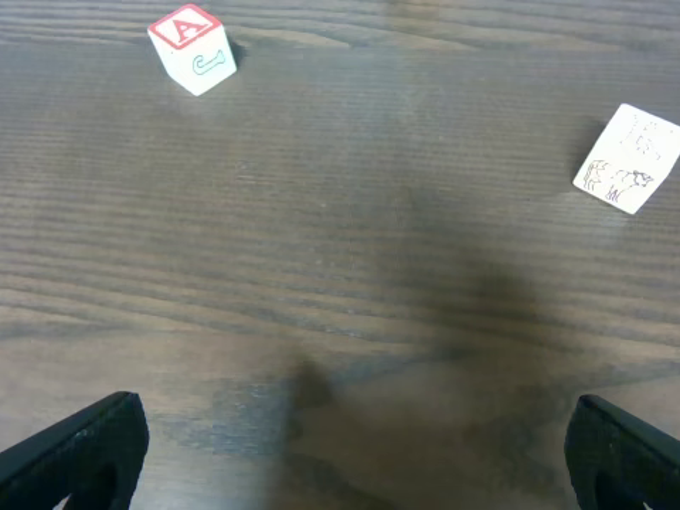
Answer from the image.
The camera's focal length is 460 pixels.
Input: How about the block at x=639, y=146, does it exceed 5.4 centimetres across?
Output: No
